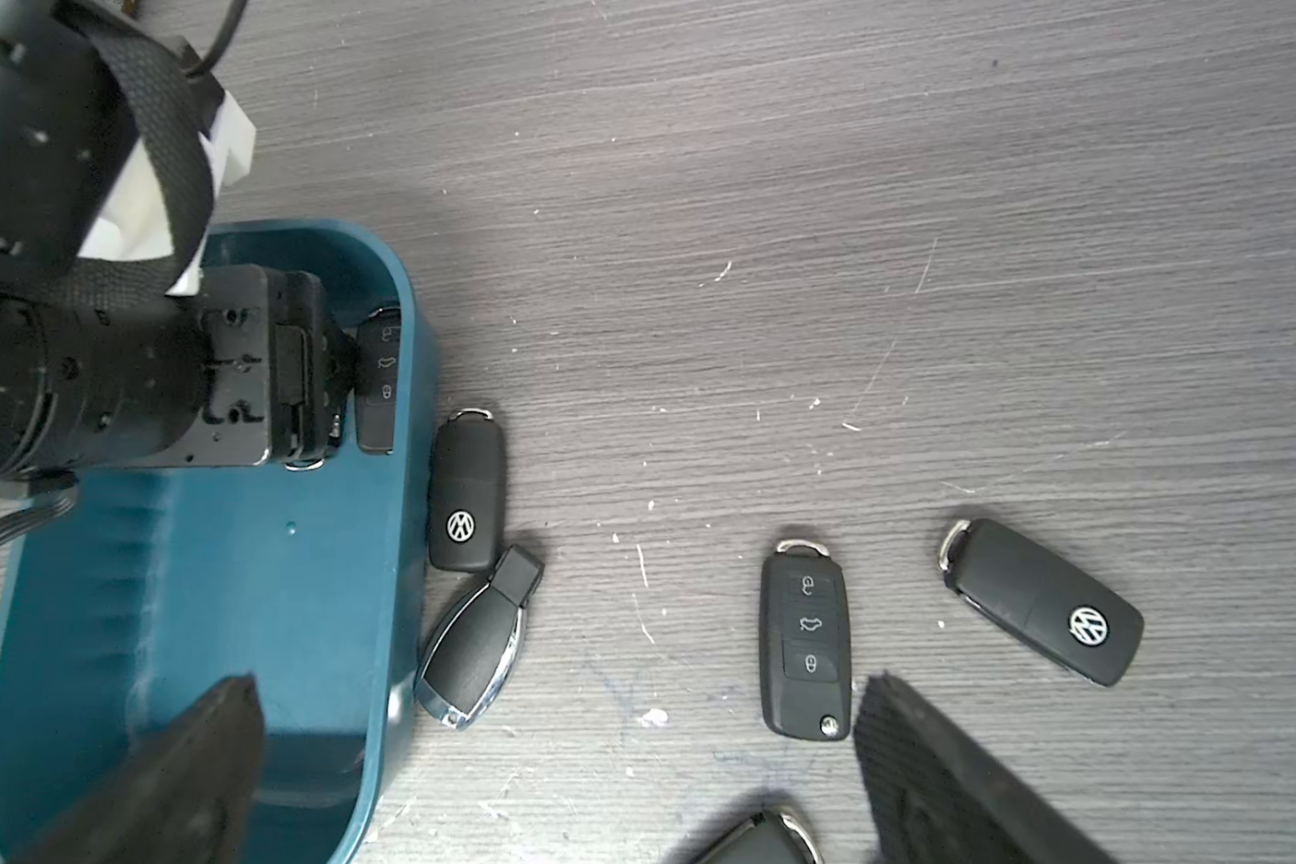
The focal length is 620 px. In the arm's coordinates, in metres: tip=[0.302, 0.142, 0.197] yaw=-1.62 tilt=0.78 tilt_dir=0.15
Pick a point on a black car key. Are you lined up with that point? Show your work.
Black car key: pixel (380, 372)
Spot straight below the gripper: (665, 609)
Gap right in the image ≈ -0.129 m
Gap up in the image ≈ 0.098 m
Image right, in the arm's axes = (cos(yaw), sin(yaw)) = (cos(-1.62), sin(-1.62)) = (-0.049, -0.999)
Image up, in the arm's axes = (-sin(yaw), cos(yaw)) = (0.999, -0.049)
Move = gap right × image right + gap up × image up = -0.129 × (-0.049, -0.999) + 0.098 × (0.999, -0.049) = (0.104, 0.124) m
New position = tip + move = (0.302, 0.142) + (0.104, 0.124) = (0.406, 0.266) m
Distance to move = √(0.104² + 0.124²) = 0.162 m
Lined up (within 0.02 m)? 0.162 ≥ 0.02, so no
